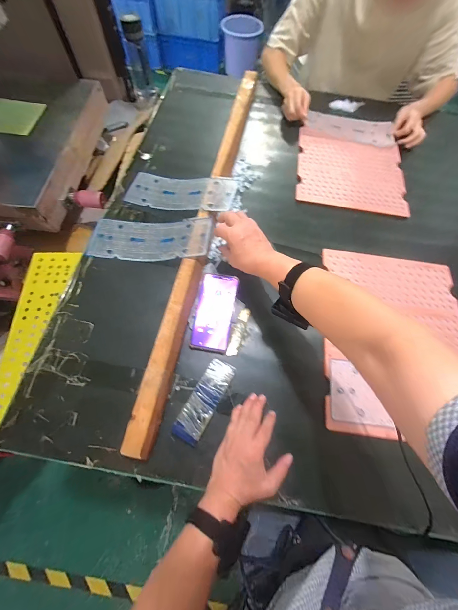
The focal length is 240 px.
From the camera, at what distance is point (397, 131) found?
70.7cm

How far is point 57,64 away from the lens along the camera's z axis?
77.3 cm

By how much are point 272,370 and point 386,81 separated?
42.14 inches

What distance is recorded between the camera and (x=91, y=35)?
0.751m

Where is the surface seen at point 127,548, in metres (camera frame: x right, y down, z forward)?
(-0.384, 0.921, 0.915)

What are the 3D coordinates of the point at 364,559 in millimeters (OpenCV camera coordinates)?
(171, 321, 305)

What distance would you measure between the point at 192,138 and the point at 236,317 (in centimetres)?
61.3

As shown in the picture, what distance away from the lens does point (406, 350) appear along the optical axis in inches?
9.30

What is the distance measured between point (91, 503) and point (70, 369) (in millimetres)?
927

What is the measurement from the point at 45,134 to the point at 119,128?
0.779 ft

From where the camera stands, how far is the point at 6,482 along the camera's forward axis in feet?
3.274

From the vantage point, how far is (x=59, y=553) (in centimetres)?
93.4

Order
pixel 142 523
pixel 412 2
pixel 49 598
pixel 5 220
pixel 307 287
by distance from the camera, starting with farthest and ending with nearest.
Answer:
pixel 49 598 → pixel 142 523 → pixel 412 2 → pixel 5 220 → pixel 307 287

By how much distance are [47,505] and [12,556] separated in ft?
0.573

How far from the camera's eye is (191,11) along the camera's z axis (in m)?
1.747

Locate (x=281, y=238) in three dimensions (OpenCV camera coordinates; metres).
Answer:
(0.128, -0.163, 0.590)

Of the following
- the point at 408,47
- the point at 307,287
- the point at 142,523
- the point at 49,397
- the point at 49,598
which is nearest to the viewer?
the point at 307,287

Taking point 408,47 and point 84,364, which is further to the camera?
point 408,47

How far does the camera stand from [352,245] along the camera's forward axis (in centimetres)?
61.2

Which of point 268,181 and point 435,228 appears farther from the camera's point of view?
point 435,228

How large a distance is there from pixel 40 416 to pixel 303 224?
67.0 cm

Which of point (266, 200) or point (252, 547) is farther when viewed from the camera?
point (266, 200)

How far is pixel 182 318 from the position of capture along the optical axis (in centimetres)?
46.9
